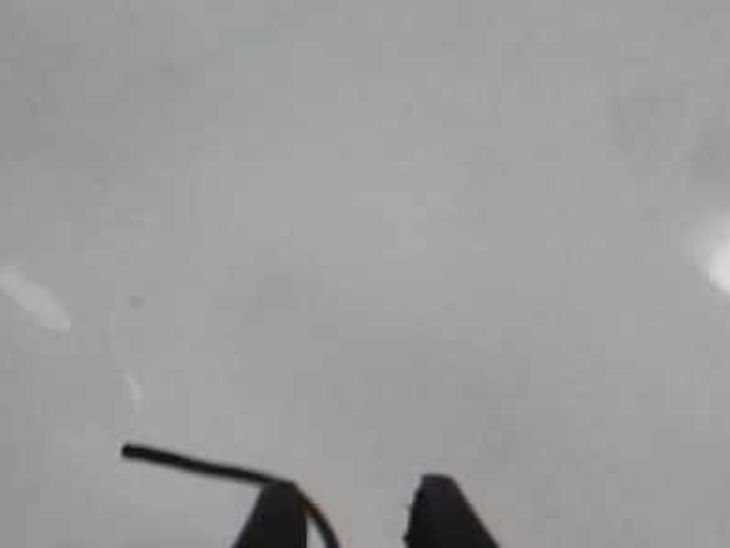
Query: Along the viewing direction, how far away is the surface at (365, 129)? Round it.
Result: Around 24cm.
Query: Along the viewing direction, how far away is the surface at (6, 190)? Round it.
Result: Around 25cm.
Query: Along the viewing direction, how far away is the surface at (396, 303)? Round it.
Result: Around 22cm.
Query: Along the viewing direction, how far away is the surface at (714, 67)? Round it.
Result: Around 22cm.
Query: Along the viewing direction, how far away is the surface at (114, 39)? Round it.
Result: Around 26cm.
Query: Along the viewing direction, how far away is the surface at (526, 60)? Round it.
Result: Around 23cm.
